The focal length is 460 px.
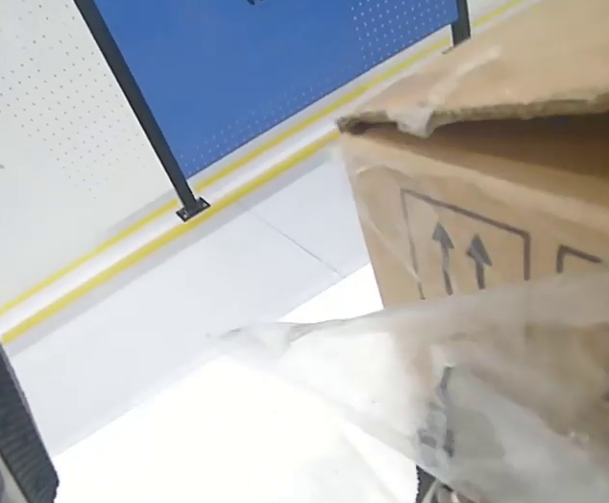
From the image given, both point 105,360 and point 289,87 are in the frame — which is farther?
point 289,87

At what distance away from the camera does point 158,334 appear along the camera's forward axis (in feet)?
4.65

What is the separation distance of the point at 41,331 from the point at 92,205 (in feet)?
1.86

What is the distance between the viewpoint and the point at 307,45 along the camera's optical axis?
6.920 feet

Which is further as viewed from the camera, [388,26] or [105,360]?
[388,26]

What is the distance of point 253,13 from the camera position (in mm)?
1954

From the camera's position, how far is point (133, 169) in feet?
6.28

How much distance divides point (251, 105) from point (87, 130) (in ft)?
2.25

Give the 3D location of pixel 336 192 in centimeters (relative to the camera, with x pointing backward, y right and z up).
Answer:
(-175.0, 10.7, 20.0)

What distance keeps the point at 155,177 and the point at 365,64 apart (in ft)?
3.42

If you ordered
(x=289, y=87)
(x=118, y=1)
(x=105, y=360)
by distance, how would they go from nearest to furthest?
(x=105, y=360) → (x=118, y=1) → (x=289, y=87)

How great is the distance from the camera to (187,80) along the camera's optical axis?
1913 mm

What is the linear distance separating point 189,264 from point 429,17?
5.076 feet

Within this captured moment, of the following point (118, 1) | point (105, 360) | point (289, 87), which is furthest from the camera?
point (289, 87)

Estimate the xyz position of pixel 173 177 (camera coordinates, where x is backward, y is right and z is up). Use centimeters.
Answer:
(-200.3, -55.7, 32.3)

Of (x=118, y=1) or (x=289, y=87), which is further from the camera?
(x=289, y=87)

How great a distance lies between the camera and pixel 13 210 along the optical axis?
1698mm

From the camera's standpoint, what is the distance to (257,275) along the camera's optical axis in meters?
1.50

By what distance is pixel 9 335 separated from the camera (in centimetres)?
167.9

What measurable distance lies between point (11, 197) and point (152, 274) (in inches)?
25.13

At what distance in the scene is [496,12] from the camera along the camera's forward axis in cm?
251.4

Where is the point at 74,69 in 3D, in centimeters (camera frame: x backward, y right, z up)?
(-168.6, -83.3, 67.2)

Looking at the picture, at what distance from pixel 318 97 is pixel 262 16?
1.338 ft
